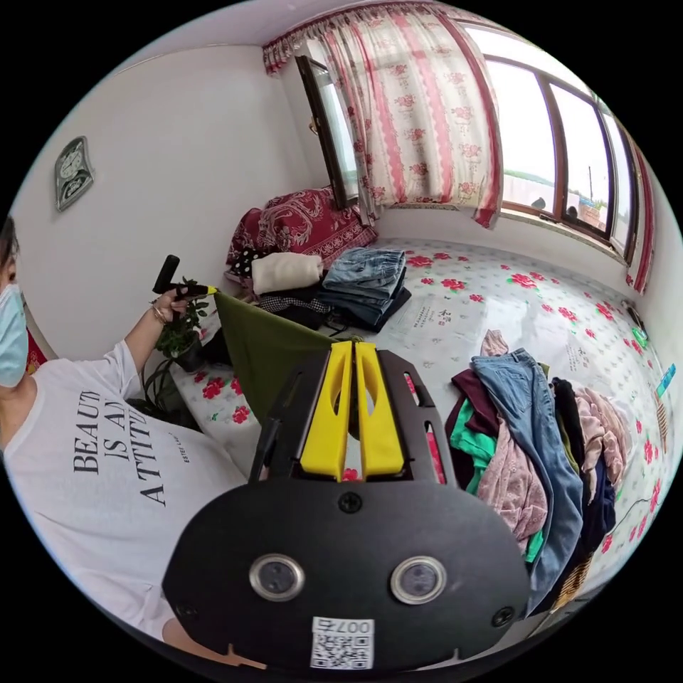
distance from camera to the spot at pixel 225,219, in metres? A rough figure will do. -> Maybe 1.33 metres.
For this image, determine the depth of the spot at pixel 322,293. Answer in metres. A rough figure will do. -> Depth: 0.99 metres.
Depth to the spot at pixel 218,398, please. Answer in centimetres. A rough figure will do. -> Roughly 88 centimetres.
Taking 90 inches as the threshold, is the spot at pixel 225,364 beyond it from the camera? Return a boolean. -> false
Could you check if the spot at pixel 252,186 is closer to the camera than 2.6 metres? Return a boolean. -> true
